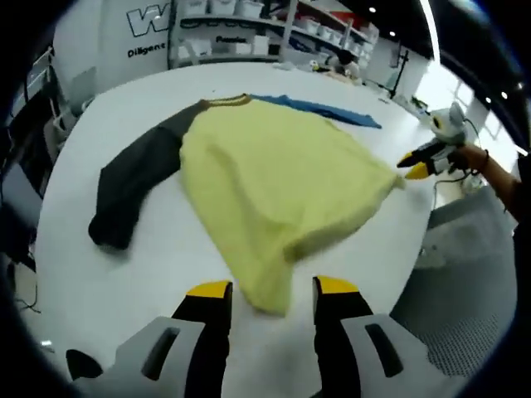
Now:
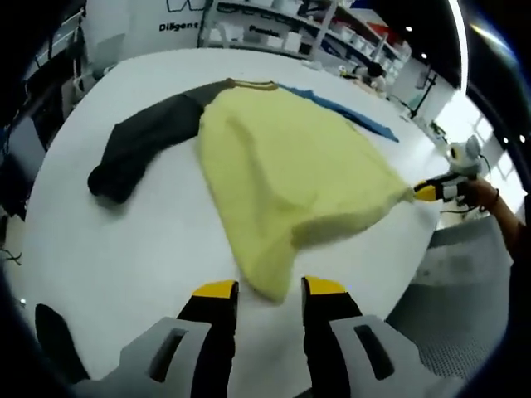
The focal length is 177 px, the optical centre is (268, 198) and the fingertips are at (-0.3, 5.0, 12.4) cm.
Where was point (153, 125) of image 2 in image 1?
[137, 166]
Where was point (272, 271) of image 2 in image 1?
[271, 288]
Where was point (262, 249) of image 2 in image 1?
[259, 270]
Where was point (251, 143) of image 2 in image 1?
[233, 167]
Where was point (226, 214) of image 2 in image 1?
[221, 242]
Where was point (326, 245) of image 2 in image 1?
[321, 253]
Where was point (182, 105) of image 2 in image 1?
[160, 138]
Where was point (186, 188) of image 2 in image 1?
[179, 225]
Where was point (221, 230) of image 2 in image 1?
[218, 258]
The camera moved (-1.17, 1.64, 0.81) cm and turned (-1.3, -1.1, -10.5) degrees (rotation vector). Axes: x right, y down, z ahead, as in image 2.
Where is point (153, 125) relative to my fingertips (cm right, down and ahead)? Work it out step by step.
Match in image 1: (137, 166)
Lens distortion: too large to triangulate
Estimated depth ≈ 18.5 cm
Right of the camera ≈ -15.4 cm
Down from the camera ≈ -9.8 cm
From the fingertips = (right, down, depth) − fingertips = (-15.4, -9.8, 18.5) − (-0.3, 5.0, 12.4) = (-15.1, -14.8, 6.1) cm
Between the fingers? no
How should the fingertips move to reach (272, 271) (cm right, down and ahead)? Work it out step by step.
Match in image 1: (271, 288)
Lens distortion: small
With the camera's turn undone = (271, 288) rotated by (1.3, 1.1, 10.5) degrees = (258, 282)
Shift in x = 258 − 272 = -14 px
Pixels from centre = 258 − 268 = -10 px
Depth = (focal length × move right − pixels from centre × move ahead) / shift = (177 × (-1.17) − (-10) × 0.81) / (-14) = (-207.09 − (-8.1)) / (-14) = -198.99 / (-14) = 14.2 cm
Right of the camera ≈ 0.3 cm
Down from the camera ≈ 6.2 cm
From the fingertips = (right, down, depth) − fingertips = (0.3, 6.2, 14.2) − (-0.3, 5.0, 12.4) = (0.6, 1.2, 1.8) cm
Between the fingers? no
